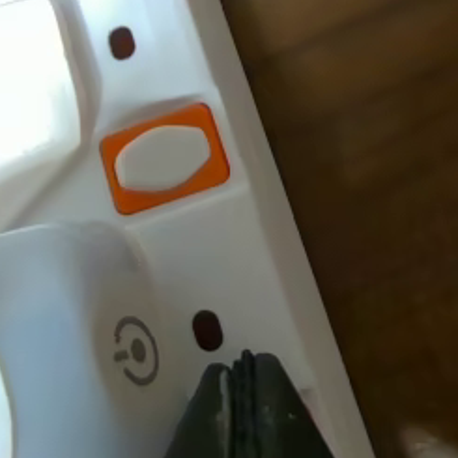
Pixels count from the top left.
To place the white adapter at the orange-rimmed switch, would a person move it down or up in the picture?
Up.
left or right: which way should the white adapter move to be centred horizontally in the shot?
Right.
